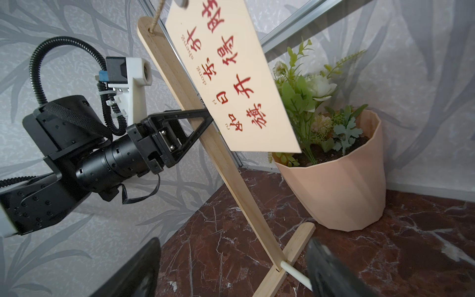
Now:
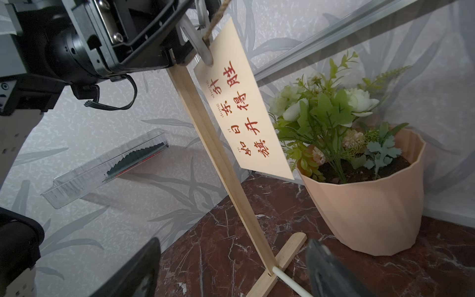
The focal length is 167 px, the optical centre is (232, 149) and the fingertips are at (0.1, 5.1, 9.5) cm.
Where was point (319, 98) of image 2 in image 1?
[282, 87]
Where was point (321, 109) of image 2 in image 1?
[286, 97]
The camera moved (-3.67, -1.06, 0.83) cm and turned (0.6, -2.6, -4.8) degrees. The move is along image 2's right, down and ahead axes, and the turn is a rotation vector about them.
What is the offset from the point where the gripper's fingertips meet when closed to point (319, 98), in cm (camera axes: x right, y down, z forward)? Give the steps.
Same point in image 1: (282, 87)
Lens distortion: small
Without the rotation = (282, 87) rotated by (-0.6, 2.6, 4.8) degrees = (295, 93)
Shift in x = 295 - 319 = -24 px
Pixels from centre = 295 - 232 = 63 px
Depth = (focal length * move right - pixels from centre * move ahead) / shift = (167 * (-3.67) - 63 * 0.83) / (-24) = (-612.89 - 52.29) / (-24) = -665.18 / (-24) = 27.7 cm
Right of the camera ~ 14.5 cm
Down from the camera ~ -7.9 cm
From the fingertips = (right, down, depth) - fingertips = (14.5, -7.9, 27.7) - (0.1, 5.1, 9.5) = (14.4, -13.0, 18.2) cm
Is that point where the fingertips would close? no
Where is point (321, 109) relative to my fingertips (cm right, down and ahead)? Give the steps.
Same point in image 1: (286, 97)
Lens distortion: small
Without the rotation = (286, 97) rotated by (-0.6, 2.6, 4.8) degrees = (298, 103)
Shift in x = 298 - 321 = -23 px
Pixels from centre = 298 - 232 = 66 px
Depth = (focal length * move right - pixels from centre * move ahead) / shift = (167 * (-3.67) - 66 * 0.83) / (-23) = (-612.89 - 54.78) / (-23) = -667.67 / (-23) = 29.0 cm
Right of the camera ~ 15.7 cm
Down from the camera ~ -6.5 cm
From the fingertips = (right, down, depth) - fingertips = (15.7, -6.5, 29.0) - (0.1, 5.1, 9.5) = (15.6, -11.6, 19.5) cm
Is that point where the fingertips would close? no
